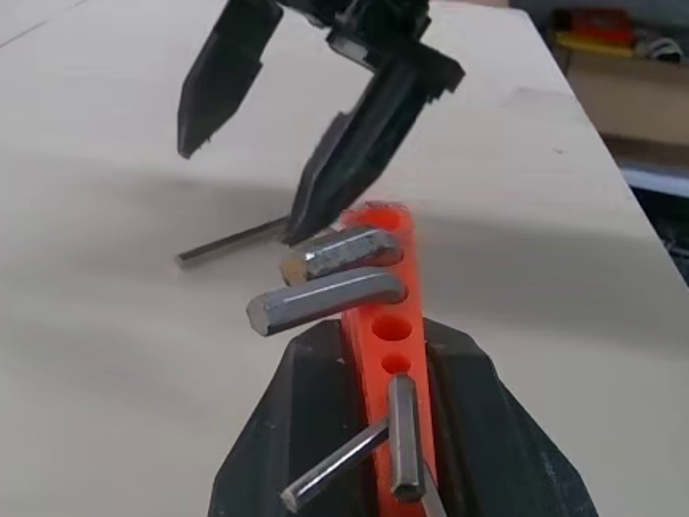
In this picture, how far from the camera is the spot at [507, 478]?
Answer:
6.3 centimeters
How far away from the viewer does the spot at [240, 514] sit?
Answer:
6.0 centimeters
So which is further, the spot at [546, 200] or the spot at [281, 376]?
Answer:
the spot at [546, 200]
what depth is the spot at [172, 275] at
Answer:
22.0 centimeters
